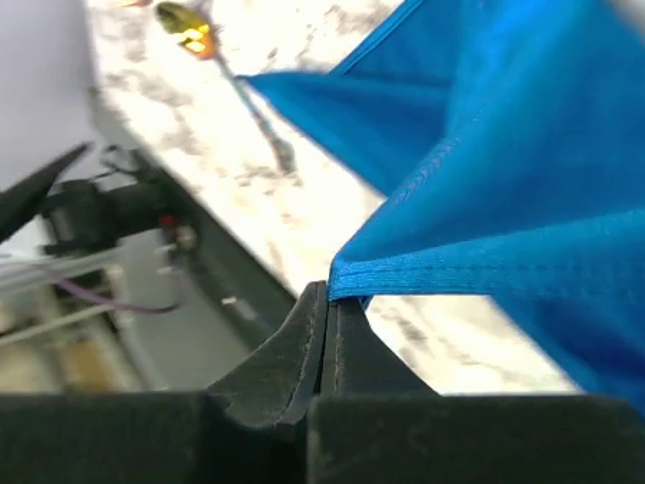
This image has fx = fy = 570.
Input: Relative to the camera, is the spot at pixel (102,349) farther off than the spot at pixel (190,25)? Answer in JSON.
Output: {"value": true}
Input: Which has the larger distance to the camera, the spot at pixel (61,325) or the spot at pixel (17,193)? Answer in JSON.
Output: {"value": "spot at pixel (61,325)"}
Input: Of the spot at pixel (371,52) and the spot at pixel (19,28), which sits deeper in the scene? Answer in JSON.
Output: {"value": "spot at pixel (19,28)"}
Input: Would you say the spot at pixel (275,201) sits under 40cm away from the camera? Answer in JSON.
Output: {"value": false}
